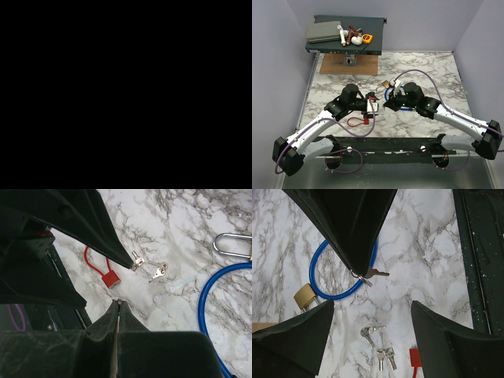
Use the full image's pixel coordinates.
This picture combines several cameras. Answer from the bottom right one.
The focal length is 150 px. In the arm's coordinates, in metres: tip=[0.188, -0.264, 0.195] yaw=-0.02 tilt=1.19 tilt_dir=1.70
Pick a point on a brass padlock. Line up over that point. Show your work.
Brass padlock: at (304, 296)
Going straight down, the gripper lands at: (407, 318)
Offset right in the image ≈ -0.256 m
Offset up in the image ≈ 0.062 m
Image right, in the arm's axes = (cos(yaw), sin(yaw)) = (cos(-0.02), sin(-0.02)) = (1.000, -0.020)
Image up, in the arm's axes = (-sin(yaw), cos(yaw)) = (0.020, 1.000)
Move = offset right × image right + offset up × image up = -0.256 × (1.000, -0.020) + 0.062 × (0.020, 1.000) = (-0.255, 0.067) m
Target = tip + move = (0.188, -0.264) + (-0.255, 0.067) = (-0.067, -0.197) m
Distance to move = √((-0.255)² + 0.067²) = 0.264 m
Lined up to begin with (within 0.02 m)? 0.264 ≥ 0.02, so no
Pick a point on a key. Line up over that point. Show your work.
Key: at (375, 272)
Going straight down, the gripper lands at: (407, 318)
Offset right in the image ≈ 0.003 m
Offset up in the image ≈ 0.032 m
Image right, in the arm's axes = (cos(yaw), sin(yaw)) = (cos(-0.02), sin(-0.02)) = (1.000, -0.020)
Image up, in the arm's axes = (-sin(yaw), cos(yaw)) = (0.020, 1.000)
Move = offset right × image right + offset up × image up = 0.003 × (1.000, -0.020) + 0.032 × (0.020, 1.000) = (0.004, 0.032) m
Target = tip + move = (0.188, -0.264) + (0.004, 0.032) = (0.192, -0.232) m
Distance to move = √(0.004² + 0.032²) = 0.032 m
Lined up to begin with (within 0.02 m)? 0.032 ≥ 0.02, so no
